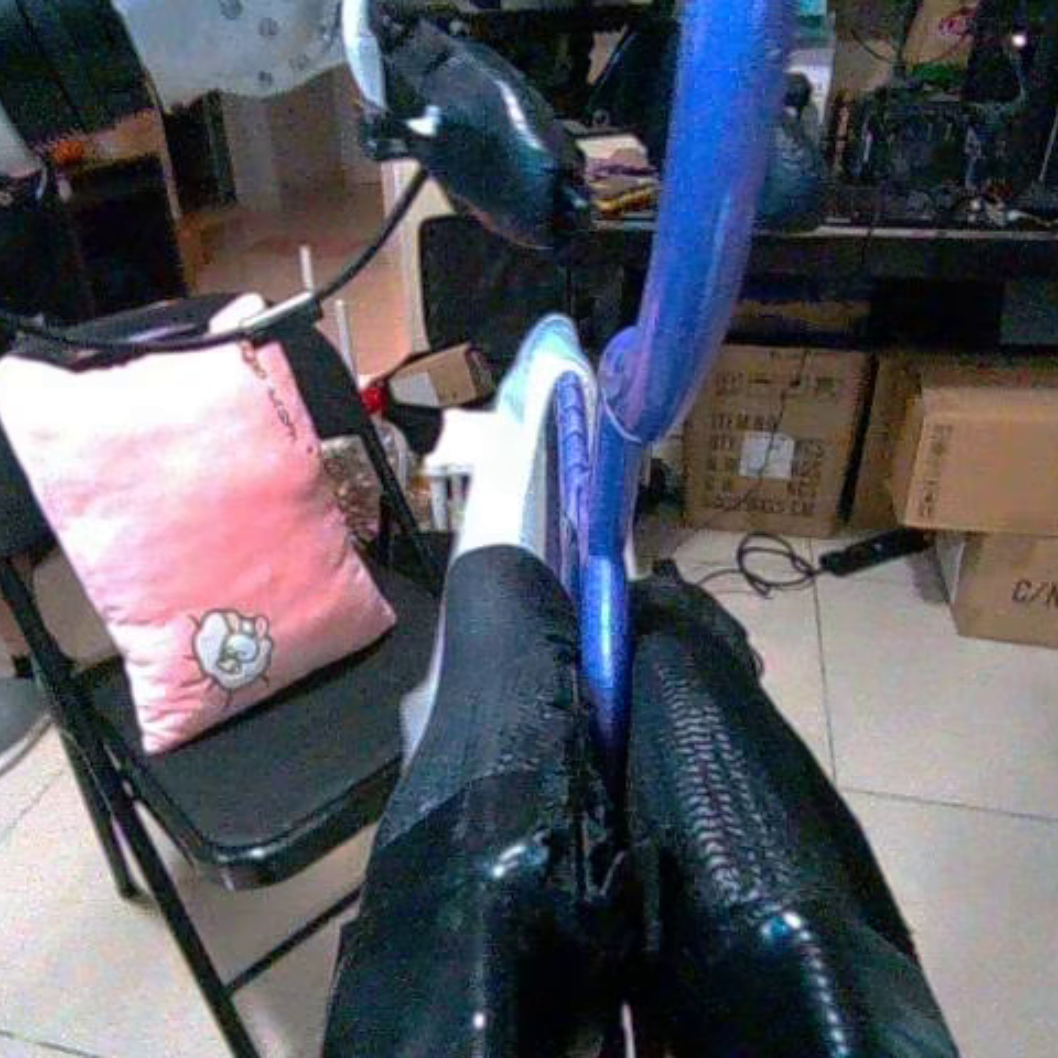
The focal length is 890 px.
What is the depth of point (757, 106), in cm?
5.7
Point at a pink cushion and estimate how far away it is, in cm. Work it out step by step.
Position in the image: (190, 554)
Edges: (69, 564), (319, 454)
Apparent size = sqrt((319 - 69)**2 + (564 - 454)**2) = 273 px
Physical size ~ 25.1 cm
Depth = focal length * physical size / apparent size = 890 * 25.1 / 273 = 81.8 cm
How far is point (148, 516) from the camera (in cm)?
80.3
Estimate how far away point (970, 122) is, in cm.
129.3
